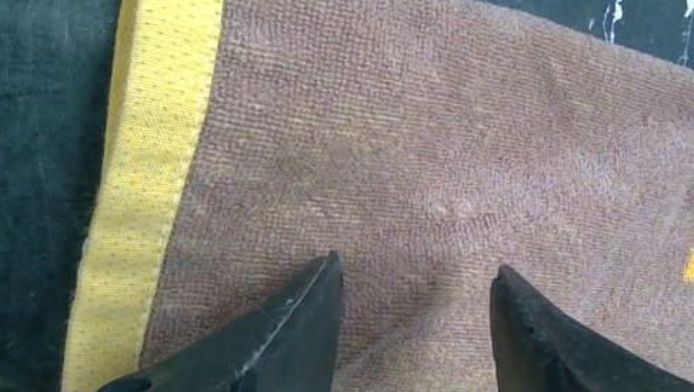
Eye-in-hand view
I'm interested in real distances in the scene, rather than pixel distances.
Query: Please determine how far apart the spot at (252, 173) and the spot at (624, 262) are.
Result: Measured point to point, the spot at (252, 173) and the spot at (624, 262) are 126mm apart.
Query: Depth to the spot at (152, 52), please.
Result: The estimated depth of the spot at (152, 52) from the camera is 122mm.
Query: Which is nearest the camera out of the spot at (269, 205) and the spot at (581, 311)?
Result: Of the spot at (269, 205) and the spot at (581, 311), the lower depth value goes to the spot at (269, 205).
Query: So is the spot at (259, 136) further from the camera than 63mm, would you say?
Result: yes
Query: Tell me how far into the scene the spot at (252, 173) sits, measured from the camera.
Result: The spot at (252, 173) is at a depth of 137mm.
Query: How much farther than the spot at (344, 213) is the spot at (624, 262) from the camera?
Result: From the viewpoint, the spot at (624, 262) is farther than the spot at (344, 213) by approximately 41mm.
